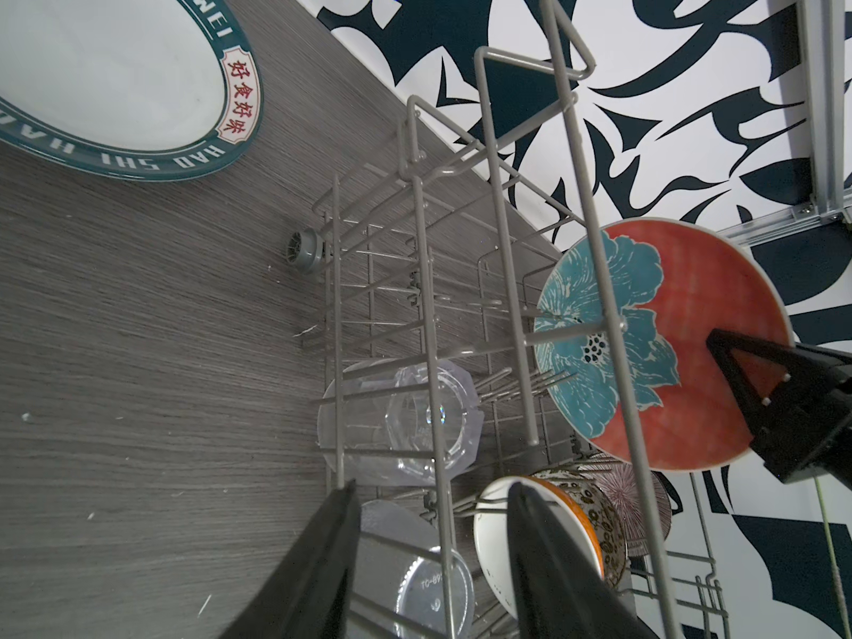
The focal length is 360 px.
Q1. can u tell if the flower plate at (697,288) is left or right of gripper
A1. Right.

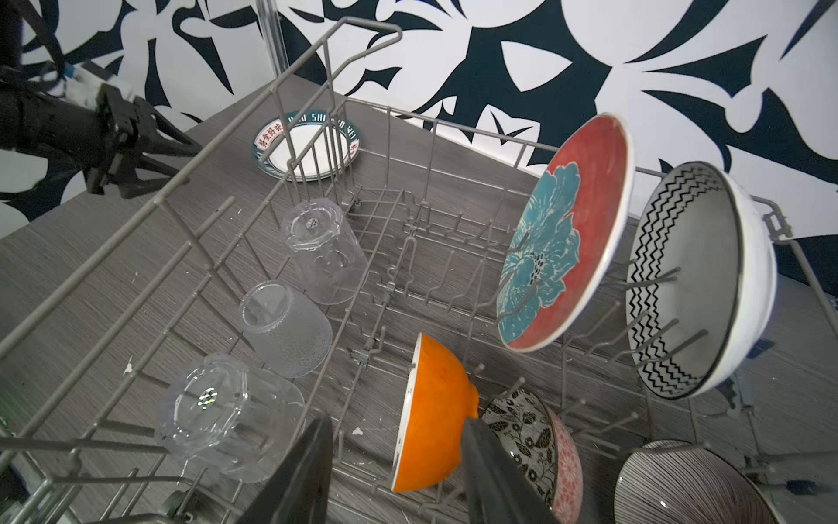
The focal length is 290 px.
Q2. can u tell if the striped bowl at (689,485) is left or right of gripper
A2. Right.

